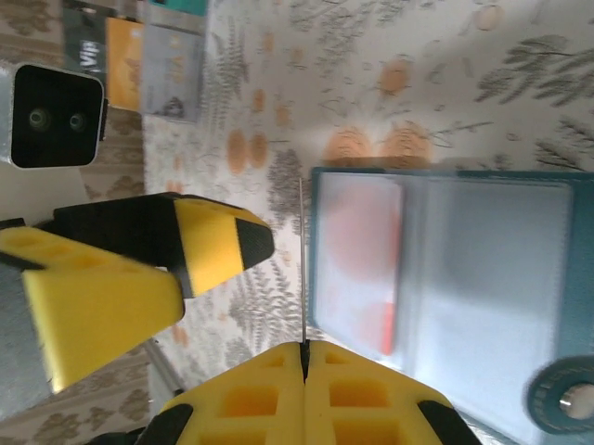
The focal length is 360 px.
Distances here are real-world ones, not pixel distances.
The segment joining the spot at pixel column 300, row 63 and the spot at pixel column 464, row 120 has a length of 13.0 centimeters.
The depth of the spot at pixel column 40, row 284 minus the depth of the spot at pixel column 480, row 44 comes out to -5.1 centimeters.
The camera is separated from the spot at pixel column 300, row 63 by 24.2 centimeters.
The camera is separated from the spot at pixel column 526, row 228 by 12.7 centimeters.
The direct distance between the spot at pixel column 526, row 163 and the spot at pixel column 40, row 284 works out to 16.2 centimeters.
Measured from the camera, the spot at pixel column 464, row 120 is 15.2 centimeters away.
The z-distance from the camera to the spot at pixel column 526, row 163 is 13.4 centimeters.
